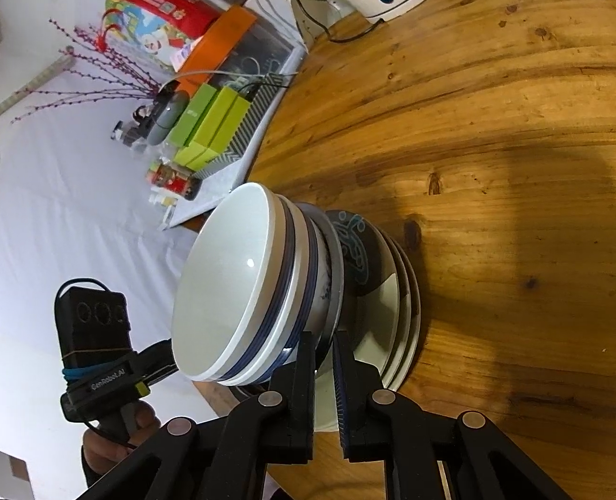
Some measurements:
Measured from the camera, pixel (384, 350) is 13.1 cm away.
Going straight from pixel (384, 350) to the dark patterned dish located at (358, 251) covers 5.8 cm.
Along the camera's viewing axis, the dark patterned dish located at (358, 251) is 16.2 cm out.
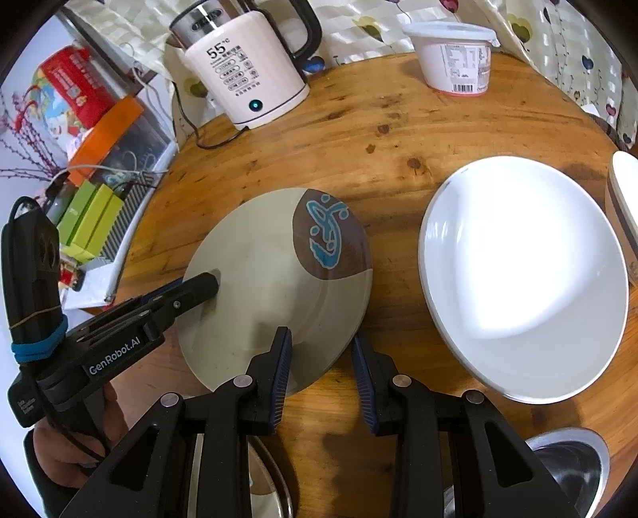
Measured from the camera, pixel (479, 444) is 4.3 cm away.
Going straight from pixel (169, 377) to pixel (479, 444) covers 24.4 cm.
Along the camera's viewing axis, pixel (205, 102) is 46.4 cm out.
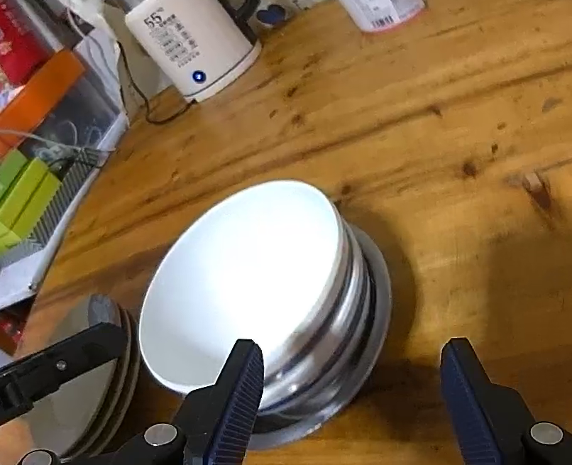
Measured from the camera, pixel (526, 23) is 31.4 cm away.
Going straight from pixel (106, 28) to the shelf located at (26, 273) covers 45.4 cm.
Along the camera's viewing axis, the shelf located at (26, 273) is 68.3 cm out.
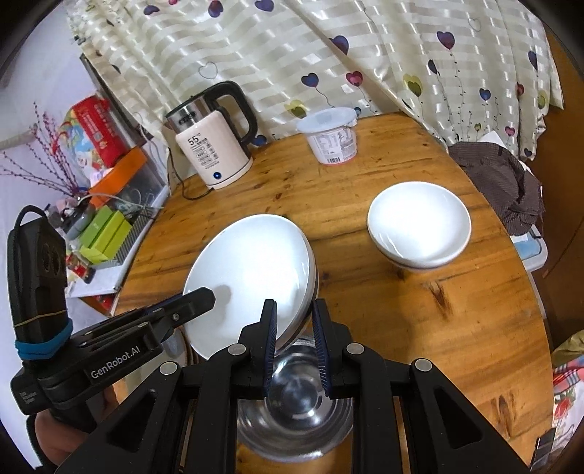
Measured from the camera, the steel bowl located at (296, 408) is 18.0 cm away.
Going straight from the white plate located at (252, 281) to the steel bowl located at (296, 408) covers 13.8 cm.
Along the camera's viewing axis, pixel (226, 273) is 17.9 cm out.
